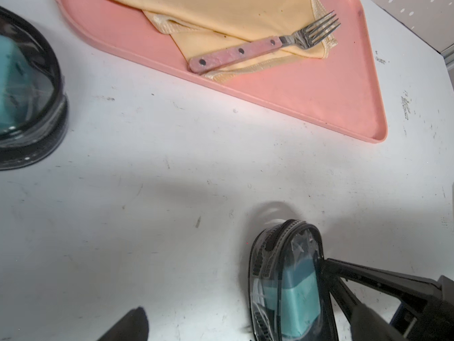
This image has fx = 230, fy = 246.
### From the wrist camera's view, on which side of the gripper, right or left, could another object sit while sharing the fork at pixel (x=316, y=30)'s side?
right

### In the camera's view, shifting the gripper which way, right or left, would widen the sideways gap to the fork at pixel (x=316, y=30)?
left

